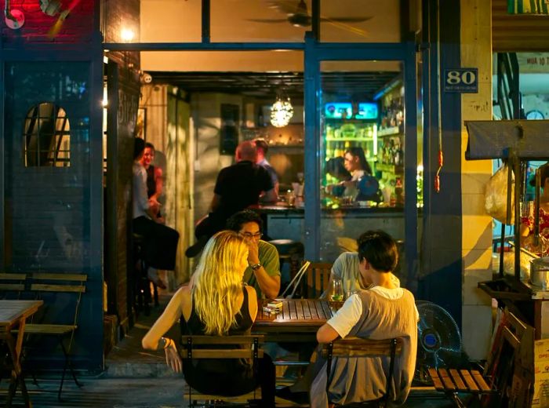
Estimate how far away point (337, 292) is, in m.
5.95
